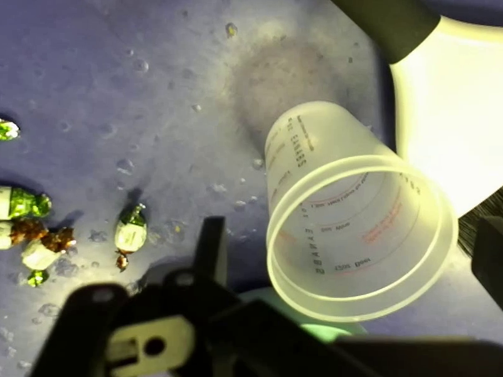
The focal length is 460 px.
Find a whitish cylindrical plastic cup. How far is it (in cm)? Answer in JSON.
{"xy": [362, 233], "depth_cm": 25.5}
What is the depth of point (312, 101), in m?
0.29
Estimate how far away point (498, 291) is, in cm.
14.2
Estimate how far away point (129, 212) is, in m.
0.32
